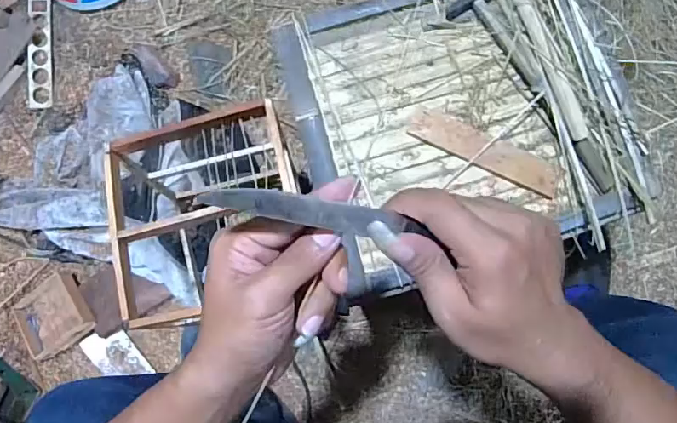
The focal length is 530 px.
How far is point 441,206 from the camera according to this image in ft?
0.949

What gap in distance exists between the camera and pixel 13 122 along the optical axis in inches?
38.01

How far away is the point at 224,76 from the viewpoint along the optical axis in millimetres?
945

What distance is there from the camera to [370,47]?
23.49 inches

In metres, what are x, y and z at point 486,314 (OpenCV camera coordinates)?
(0.081, 0.057, 0.276)

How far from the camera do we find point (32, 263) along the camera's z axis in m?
0.889

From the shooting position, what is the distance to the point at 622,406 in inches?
10.99

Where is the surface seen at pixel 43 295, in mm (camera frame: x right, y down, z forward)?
(-538, 173, 858)

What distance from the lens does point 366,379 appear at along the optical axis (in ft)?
2.864

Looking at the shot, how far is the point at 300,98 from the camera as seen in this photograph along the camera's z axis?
1.944 feet

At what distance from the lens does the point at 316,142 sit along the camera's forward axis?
23.06 inches

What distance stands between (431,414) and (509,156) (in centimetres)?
49.5

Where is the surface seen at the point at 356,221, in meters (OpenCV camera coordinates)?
(0.010, 0.005, 0.295)

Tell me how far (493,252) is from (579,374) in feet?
0.344
